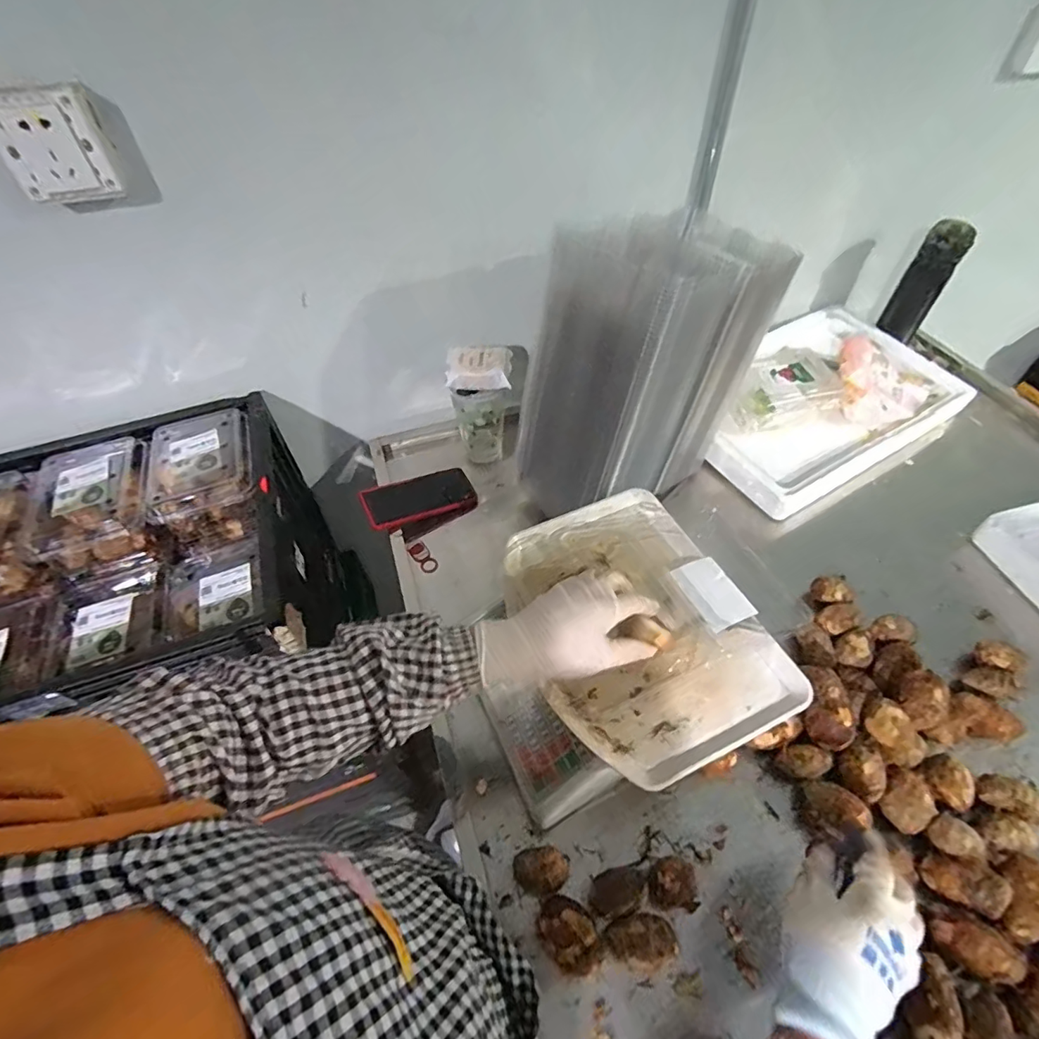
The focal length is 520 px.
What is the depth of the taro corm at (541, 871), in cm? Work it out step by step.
Edge pixels: (512, 871), (570, 871)
Actual size ≈ 5.4 cm
Size in the image = 570 − 512 = 58 px
Depth = focal length × actual size ÷ size in the image = 520 × 5.4 ÷ 58 = 48.4 cm
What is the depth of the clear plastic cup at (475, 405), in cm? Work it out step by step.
Edge pixels: (480, 346), (478, 465)
Actual size ≈ 18.4 cm
Size in the image = √((480 − 478)² + (465 − 346)²) = 119 px
Depth = focal length × actual size ÷ size in the image = 520 × 18.4 ÷ 119 = 80.4 cm
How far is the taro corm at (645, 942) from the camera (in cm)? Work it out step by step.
Edge pixels: (609, 951), (671, 924)
Actual size ≈ 6.0 cm
Size in the image = √((671 − 609)² + (951 − 924)²) = 68 px
Depth = focal length × actual size ÷ size in the image = 520 × 6.0 ÷ 68 = 45.9 cm
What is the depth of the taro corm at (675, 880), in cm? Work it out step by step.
Edge pixels: (672, 855), (672, 909)
Actual size ≈ 5.1 cm
Size in the image = 909 − 855 = 54 px
Depth = focal length × actual size ÷ size in the image = 520 × 5.1 ÷ 54 = 49.1 cm
